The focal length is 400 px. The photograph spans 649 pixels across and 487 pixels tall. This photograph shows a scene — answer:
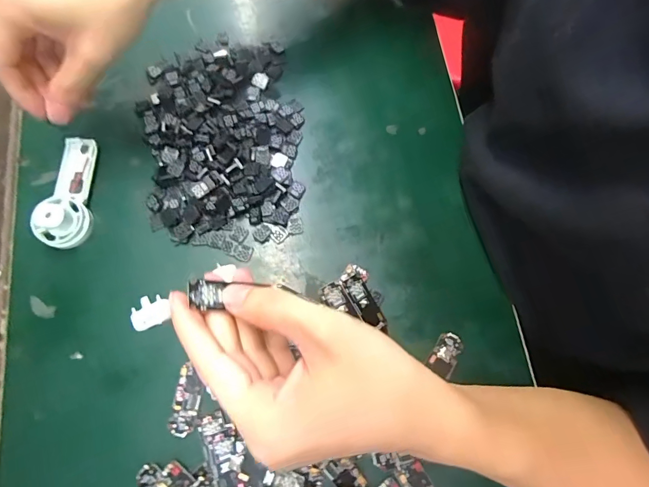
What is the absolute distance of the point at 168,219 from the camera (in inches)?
12.89

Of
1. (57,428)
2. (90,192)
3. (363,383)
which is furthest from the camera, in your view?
(90,192)

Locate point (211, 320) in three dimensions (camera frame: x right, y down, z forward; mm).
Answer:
(-58, 40, 207)

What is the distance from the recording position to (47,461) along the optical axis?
28.5cm

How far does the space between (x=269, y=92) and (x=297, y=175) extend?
0.088m

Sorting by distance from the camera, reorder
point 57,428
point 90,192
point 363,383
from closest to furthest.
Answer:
1. point 363,383
2. point 57,428
3. point 90,192

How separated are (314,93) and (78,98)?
0.635 ft

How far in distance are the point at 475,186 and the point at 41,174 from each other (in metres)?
0.375

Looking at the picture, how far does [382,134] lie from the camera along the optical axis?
1.206 ft

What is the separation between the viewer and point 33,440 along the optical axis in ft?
0.946

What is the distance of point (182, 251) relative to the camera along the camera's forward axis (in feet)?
1.081

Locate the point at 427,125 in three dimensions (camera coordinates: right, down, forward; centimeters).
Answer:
(9.5, -10.9, 36.9)

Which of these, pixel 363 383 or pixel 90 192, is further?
pixel 90 192

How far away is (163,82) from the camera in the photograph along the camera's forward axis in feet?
1.200

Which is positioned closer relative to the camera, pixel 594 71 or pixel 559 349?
pixel 594 71

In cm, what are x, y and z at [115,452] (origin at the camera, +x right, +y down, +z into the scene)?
(-14.9, 14.8, 28.6)

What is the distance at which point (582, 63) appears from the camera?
0.200 meters

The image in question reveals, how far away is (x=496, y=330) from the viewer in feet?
1.048

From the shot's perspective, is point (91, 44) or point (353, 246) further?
point (353, 246)

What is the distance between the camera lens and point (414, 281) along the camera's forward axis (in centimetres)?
33.1

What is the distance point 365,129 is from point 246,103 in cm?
11.2

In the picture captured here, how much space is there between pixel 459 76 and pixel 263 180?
0.234 metres

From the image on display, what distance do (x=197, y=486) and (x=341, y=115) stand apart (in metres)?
0.315
